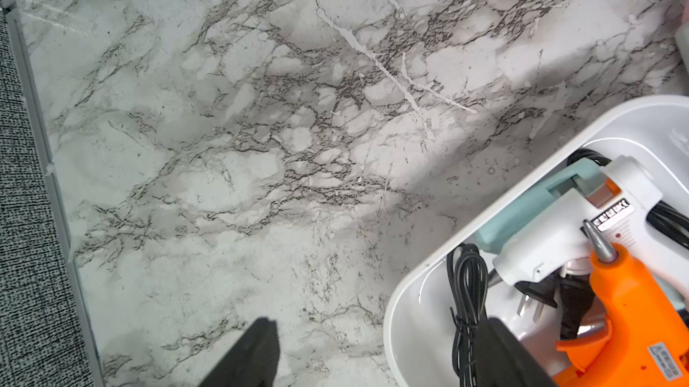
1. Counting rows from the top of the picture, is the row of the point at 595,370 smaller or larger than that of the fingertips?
Larger.
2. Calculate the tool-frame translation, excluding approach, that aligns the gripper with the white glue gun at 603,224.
Right: 0.134 metres, then down: 0.034 metres.
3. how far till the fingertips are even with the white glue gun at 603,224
0.088 metres.
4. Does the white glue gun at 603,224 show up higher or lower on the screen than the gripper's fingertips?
Higher.
